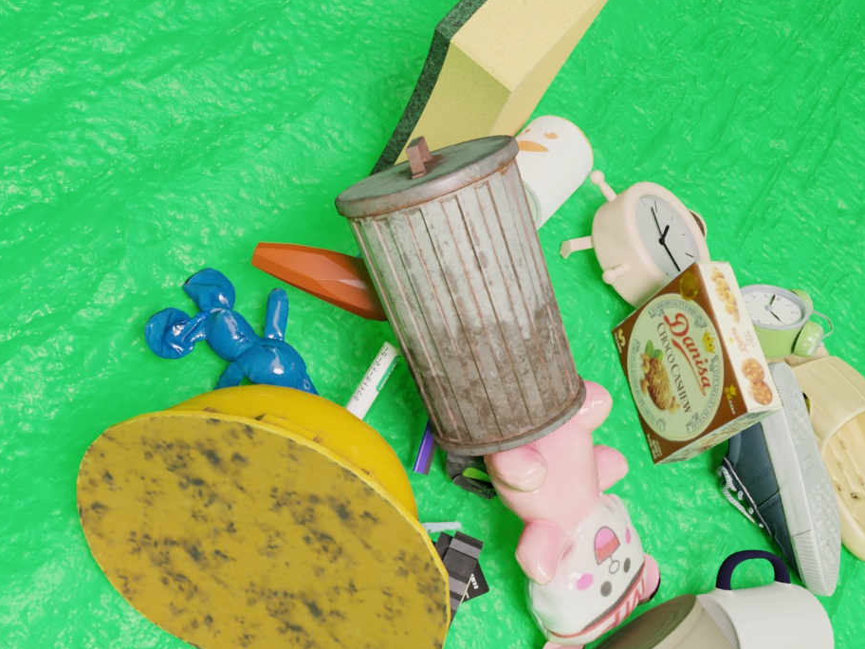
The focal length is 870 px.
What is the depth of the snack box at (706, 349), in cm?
79.8
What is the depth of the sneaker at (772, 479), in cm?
81.7
